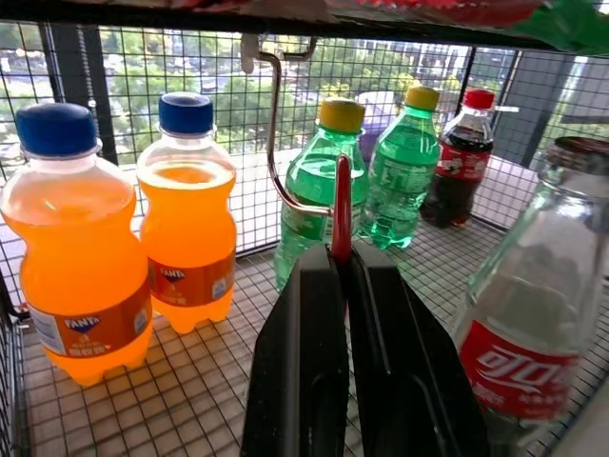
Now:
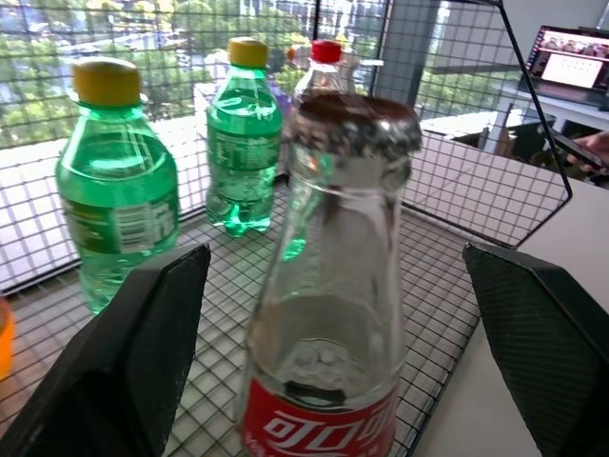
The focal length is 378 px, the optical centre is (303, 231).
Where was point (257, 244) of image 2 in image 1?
[398, 258]
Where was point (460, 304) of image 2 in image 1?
[598, 341]
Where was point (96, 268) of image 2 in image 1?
[298, 250]
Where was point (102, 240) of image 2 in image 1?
[311, 228]
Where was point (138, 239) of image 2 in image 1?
hidden
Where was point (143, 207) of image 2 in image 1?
hidden
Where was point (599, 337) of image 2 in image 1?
on the gripper
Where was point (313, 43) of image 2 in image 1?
[470, 91]
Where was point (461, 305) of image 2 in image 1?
[600, 342]
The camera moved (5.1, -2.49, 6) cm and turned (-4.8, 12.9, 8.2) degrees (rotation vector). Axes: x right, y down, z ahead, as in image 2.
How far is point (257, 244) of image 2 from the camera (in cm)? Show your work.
Same point in image 1: (398, 258)
Lens distortion: small
With the camera's turn undone = (398, 258) rotated by (4.8, -12.9, -8.2) degrees = (312, 219)
Parallax in x = 312 − 257 = 55 px
Pixels from centre = 312 − 303 = 9 px
Depth = (focal length × move right − pixels from centre × move ahead) / parallax = (378 × 5.1 − 9 × 6) / 55 = (1927.8 − 54) / 55 = 1873.8 / 55 = 34.1 cm
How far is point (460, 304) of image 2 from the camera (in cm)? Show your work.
Same point in image 1: (598, 341)
Lens distortion: small
With the camera's turn undone = (598, 341) rotated by (4.8, -12.9, -8.2) degrees = (485, 264)
Parallax in y = 264 − 304 = -40 px
Pixels from centre = 264 − 231 = 33 px
Depth = (focal length × move down − pixels from centre × move ahead) / parallax = (378 × (-2.49) − 33 × 6) / (-40) = (-941.22 − 198) / (-40) = -1139.22 / (-40) = 28.5 cm
